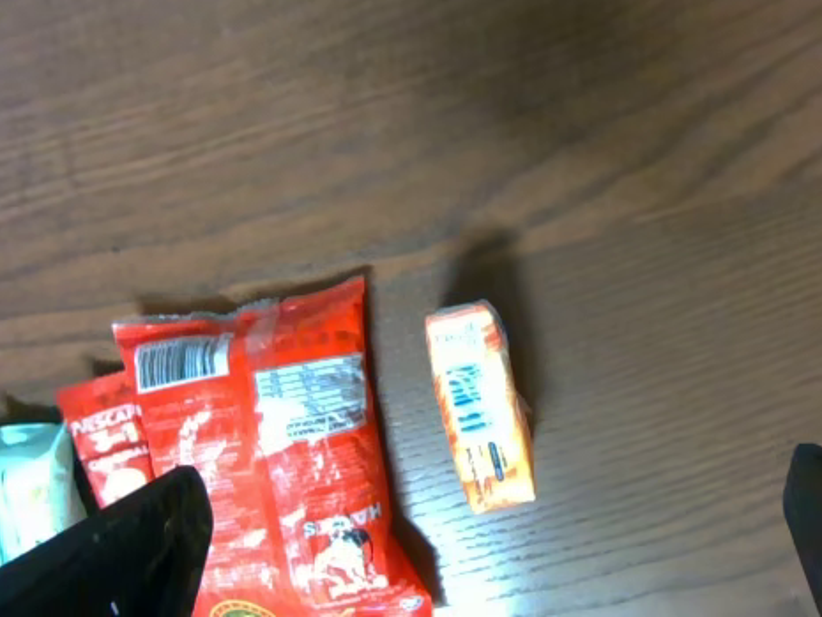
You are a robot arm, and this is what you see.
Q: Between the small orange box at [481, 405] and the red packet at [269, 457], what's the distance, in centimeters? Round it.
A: About 9 centimeters.
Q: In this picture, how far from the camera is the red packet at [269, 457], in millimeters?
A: About 231 millimeters.
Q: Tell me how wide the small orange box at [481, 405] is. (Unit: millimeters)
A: About 29 millimeters.
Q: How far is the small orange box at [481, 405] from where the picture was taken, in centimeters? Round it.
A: About 21 centimeters.
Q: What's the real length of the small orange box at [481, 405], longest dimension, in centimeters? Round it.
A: About 8 centimeters.
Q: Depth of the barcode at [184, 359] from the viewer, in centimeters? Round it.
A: About 24 centimeters.
